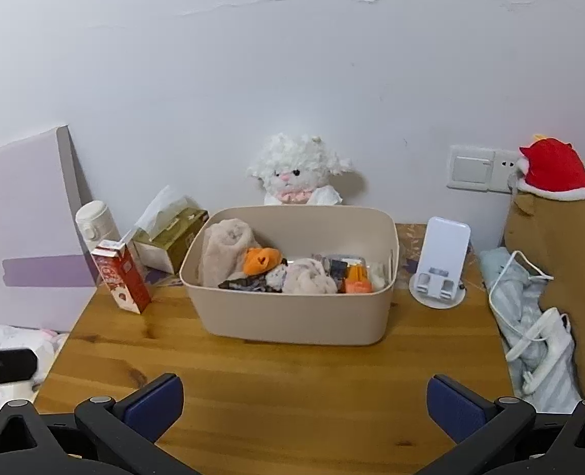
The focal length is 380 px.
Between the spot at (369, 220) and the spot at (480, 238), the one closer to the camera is the spot at (369, 220).
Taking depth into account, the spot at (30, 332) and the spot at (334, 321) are 100 cm apart.
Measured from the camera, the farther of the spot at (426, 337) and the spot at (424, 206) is the spot at (424, 206).
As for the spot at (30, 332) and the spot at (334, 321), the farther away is the spot at (30, 332).
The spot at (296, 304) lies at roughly 46 cm from the camera.
